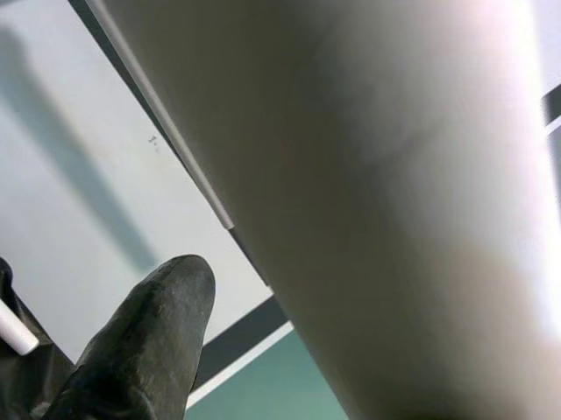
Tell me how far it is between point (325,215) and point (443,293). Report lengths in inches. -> 0.9 inches
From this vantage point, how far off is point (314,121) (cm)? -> 4.9 centimeters
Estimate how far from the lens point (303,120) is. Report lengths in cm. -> 4.9 centimeters
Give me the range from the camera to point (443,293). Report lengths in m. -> 0.056 meters
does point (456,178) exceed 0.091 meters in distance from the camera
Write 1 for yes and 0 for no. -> 0
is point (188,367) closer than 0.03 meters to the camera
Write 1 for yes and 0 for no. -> 0
